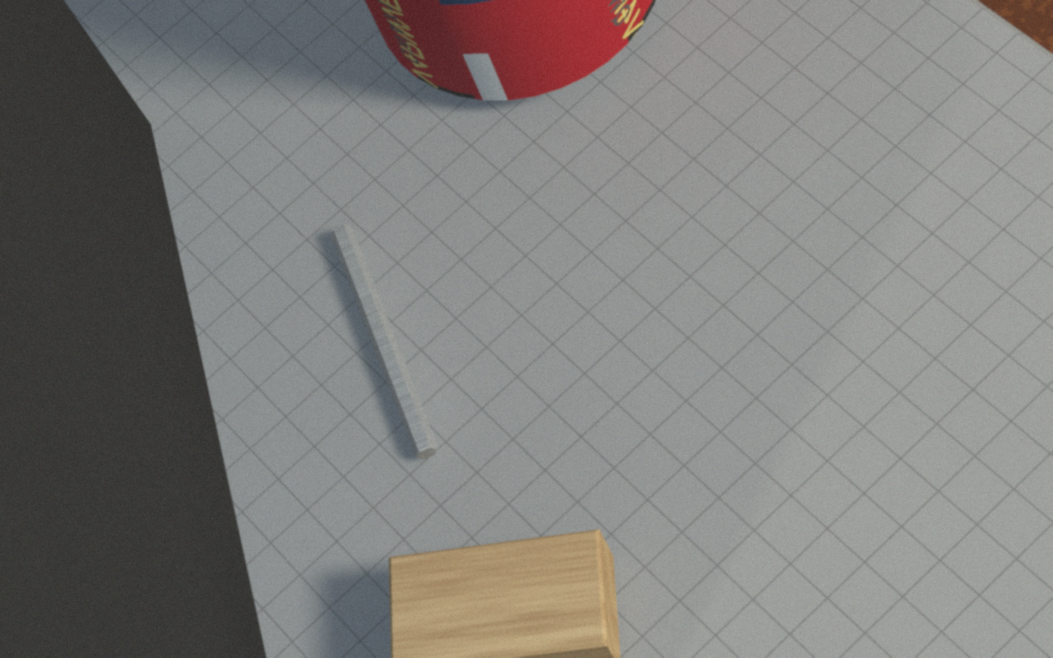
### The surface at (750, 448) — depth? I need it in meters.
0.463 m.

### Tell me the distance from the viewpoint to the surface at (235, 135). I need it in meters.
0.529 m.

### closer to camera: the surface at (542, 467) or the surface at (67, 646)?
The surface at (67, 646).

